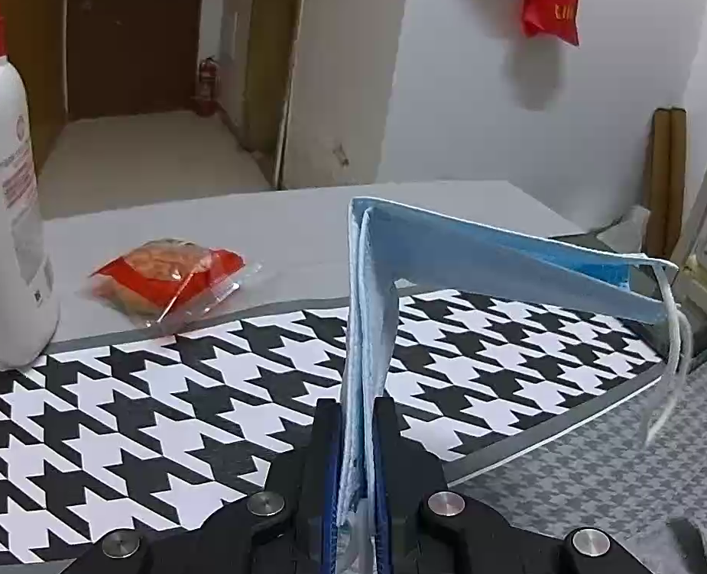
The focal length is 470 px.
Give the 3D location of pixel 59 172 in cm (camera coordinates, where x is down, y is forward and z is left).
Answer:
(-64.7, 221.6, 164.4)

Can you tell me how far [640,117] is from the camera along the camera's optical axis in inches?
65.37

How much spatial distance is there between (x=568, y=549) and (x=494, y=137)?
1.504 m

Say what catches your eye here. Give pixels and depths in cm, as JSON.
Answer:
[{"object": "houndstooth mat", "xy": [82, 431], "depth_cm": 17.6}, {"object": "red snack packet", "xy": [167, 278], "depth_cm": 23.9}, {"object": "folded blue face mask", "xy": [471, 262], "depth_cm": 12.5}]

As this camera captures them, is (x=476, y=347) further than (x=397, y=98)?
No

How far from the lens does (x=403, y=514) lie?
77 millimetres

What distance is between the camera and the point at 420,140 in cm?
131.5

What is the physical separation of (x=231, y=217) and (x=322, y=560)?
31.6 centimetres

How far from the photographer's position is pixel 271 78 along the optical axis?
245.2 centimetres

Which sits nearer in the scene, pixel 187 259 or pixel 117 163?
pixel 187 259

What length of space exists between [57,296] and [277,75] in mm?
2525

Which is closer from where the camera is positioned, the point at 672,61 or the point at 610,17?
the point at 610,17

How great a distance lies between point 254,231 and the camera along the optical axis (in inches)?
13.33

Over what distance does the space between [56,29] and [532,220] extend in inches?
133.55

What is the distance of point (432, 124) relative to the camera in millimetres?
1294

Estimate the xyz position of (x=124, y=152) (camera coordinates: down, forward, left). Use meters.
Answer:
(-0.815, 2.522, 1.382)

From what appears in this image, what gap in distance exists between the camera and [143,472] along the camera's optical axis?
0.547ft

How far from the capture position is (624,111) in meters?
1.600
